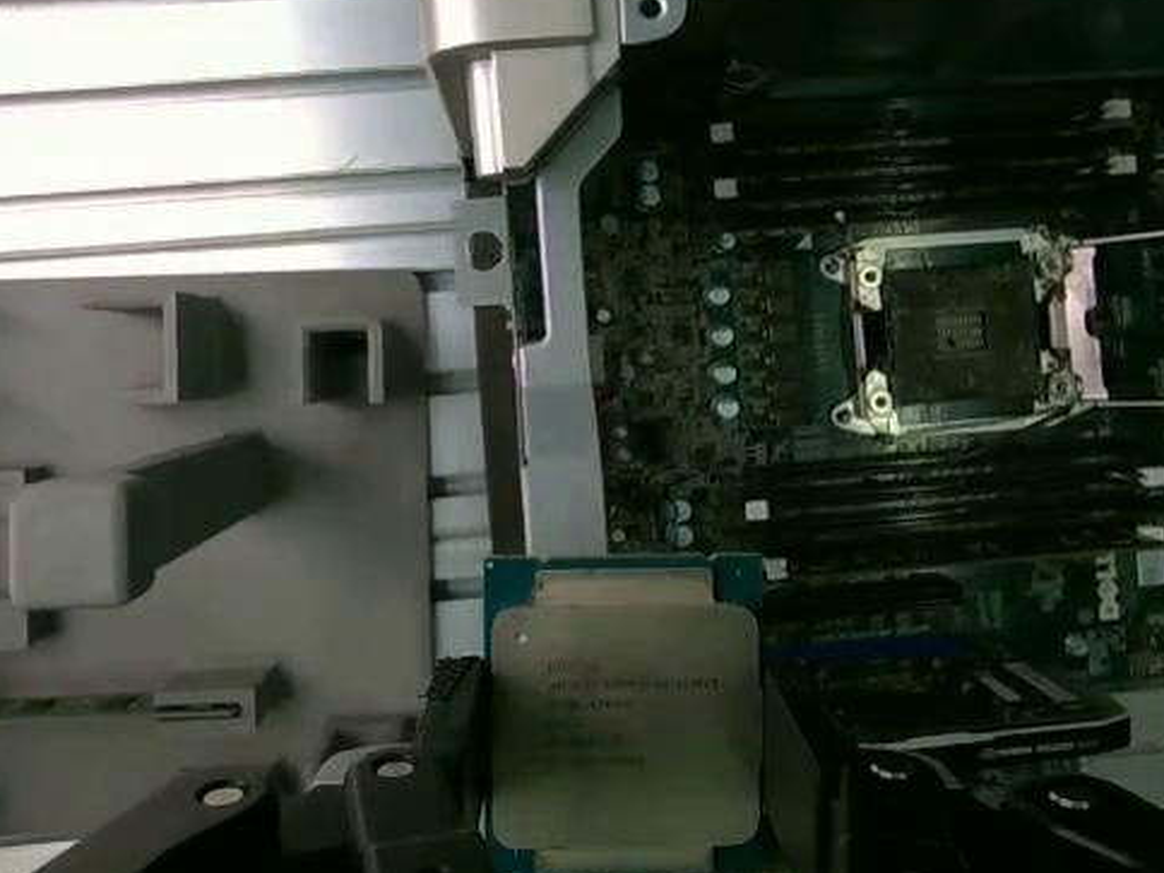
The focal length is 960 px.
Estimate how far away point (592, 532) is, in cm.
20.0
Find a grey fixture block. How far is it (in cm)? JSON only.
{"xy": [92, 537], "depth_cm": 22.0}
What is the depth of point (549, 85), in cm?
20.5
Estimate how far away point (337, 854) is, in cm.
10.2
